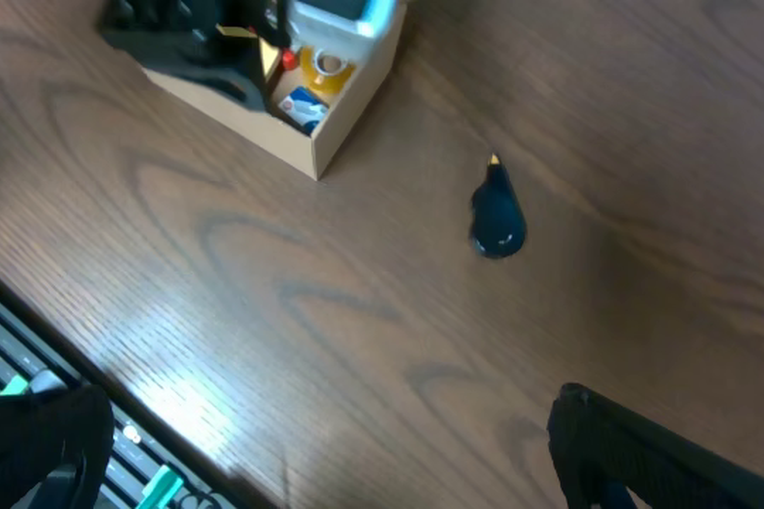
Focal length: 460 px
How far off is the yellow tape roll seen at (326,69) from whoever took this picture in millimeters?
around 435 mm
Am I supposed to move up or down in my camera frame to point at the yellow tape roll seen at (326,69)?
up
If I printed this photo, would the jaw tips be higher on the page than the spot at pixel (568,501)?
yes
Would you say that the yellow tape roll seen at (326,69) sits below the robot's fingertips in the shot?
no
